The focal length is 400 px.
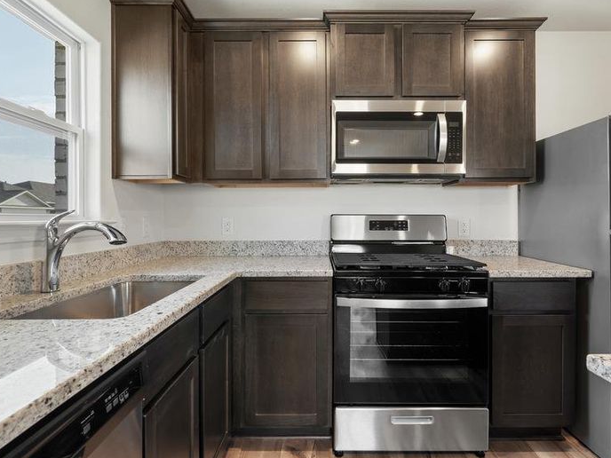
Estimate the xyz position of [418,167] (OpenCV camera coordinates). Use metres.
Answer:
(0.67, -0.37, 2.31)

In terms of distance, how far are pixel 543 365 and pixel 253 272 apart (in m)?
1.60

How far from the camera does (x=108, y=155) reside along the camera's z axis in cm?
214

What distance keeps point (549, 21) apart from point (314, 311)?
246cm

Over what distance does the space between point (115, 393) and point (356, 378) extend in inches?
54.7

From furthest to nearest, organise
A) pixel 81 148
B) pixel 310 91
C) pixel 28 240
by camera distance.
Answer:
1. pixel 310 91
2. pixel 81 148
3. pixel 28 240

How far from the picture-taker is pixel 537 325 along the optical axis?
2.07 meters

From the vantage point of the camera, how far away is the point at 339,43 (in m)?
2.31

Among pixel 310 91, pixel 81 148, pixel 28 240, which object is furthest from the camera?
pixel 310 91

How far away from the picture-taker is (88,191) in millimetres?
2047

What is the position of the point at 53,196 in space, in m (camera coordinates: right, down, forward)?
(-1.14, -0.15, 1.84)

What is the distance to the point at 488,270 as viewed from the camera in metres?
2.05

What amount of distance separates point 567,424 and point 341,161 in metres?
1.87

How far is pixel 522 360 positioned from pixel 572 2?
215cm

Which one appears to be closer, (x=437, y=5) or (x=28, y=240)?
(x=28, y=240)

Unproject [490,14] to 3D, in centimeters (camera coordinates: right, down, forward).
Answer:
(120, -139, 250)

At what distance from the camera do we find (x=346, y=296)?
2.04 meters

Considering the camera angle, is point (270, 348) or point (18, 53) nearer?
point (18, 53)

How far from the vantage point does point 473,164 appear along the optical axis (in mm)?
2374

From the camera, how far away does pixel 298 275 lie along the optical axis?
208 cm

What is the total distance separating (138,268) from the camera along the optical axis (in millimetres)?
2168

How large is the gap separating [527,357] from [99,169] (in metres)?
2.43
